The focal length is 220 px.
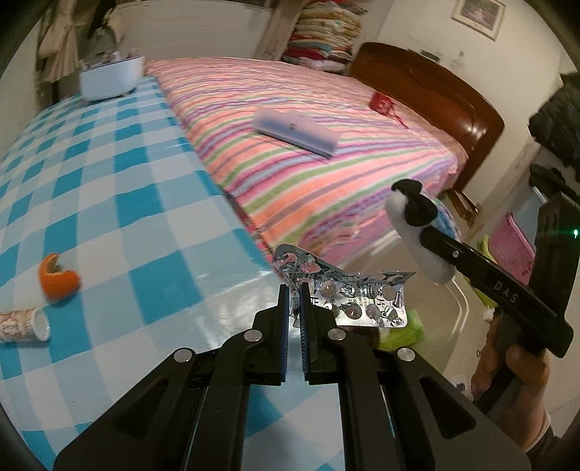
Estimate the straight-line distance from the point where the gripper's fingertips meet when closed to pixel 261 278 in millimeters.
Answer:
73

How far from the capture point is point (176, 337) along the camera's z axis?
0.143 meters

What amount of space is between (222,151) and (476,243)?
1.471 metres

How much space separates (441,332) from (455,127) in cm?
197.0

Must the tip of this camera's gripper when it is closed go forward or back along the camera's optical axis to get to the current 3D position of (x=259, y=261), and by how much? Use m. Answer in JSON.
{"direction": "forward", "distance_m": 0.079}

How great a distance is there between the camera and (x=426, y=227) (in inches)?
6.23

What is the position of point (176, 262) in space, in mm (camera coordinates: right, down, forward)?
(-104, 22, 183)

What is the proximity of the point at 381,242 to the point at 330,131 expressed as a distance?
7.73 inches

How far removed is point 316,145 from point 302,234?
16.4 centimetres

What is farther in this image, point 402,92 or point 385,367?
point 402,92

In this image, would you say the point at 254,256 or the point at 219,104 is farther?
the point at 219,104

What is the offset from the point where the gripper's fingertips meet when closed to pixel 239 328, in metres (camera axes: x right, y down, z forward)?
(-0.041, 0.037, 0.033)

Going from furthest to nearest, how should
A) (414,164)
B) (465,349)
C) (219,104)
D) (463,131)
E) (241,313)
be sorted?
(463,131) > (465,349) > (414,164) > (219,104) > (241,313)

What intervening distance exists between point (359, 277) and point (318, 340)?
0.070 meters

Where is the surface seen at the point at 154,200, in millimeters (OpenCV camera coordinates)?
(-156, -43, 219)

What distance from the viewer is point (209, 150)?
34.7cm

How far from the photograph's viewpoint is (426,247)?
159 mm

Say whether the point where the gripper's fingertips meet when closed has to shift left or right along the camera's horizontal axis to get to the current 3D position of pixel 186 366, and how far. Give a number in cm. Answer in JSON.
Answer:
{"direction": "left", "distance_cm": 3.3}

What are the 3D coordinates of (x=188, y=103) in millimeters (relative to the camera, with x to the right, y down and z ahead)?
(-256, -337, 438)

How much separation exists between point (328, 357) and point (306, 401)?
0.106 meters

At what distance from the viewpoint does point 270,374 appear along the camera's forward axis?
6.2 cm

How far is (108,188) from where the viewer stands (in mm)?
209

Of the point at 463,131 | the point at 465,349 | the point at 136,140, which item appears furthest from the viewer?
the point at 463,131

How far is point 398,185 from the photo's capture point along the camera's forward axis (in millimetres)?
172

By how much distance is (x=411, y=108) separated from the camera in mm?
1597

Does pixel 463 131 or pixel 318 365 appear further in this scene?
pixel 463 131

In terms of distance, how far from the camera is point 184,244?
197 mm
